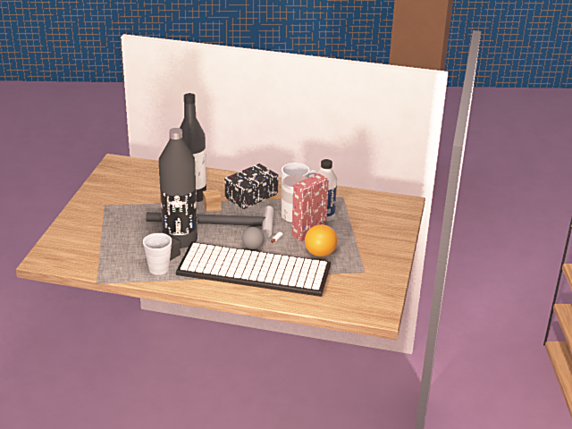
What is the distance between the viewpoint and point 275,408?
2999mm

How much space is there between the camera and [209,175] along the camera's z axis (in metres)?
2.738

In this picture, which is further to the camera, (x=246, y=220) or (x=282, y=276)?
(x=246, y=220)

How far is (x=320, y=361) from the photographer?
3.187m

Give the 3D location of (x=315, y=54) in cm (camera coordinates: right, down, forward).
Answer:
(14.6, -80.2, 486.2)

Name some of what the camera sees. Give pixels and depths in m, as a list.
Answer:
- bottle (178,190): 2.340 m
- ball (253,238): 2.400 m

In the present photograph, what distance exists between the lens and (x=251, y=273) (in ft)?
7.643

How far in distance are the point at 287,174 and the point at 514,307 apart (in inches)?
50.74

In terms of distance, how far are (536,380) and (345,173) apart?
94.1 cm

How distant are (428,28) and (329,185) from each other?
4.075ft

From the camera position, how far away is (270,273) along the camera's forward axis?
91.59 inches

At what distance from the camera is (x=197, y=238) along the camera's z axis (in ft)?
8.081

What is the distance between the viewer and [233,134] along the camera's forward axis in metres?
2.930

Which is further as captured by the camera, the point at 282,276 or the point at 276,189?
the point at 276,189

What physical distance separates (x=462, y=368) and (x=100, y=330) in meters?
1.222

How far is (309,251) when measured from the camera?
2.400 m

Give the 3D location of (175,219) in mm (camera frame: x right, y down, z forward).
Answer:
(-272, 12, 2385)

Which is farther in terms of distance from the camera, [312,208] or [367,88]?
[367,88]
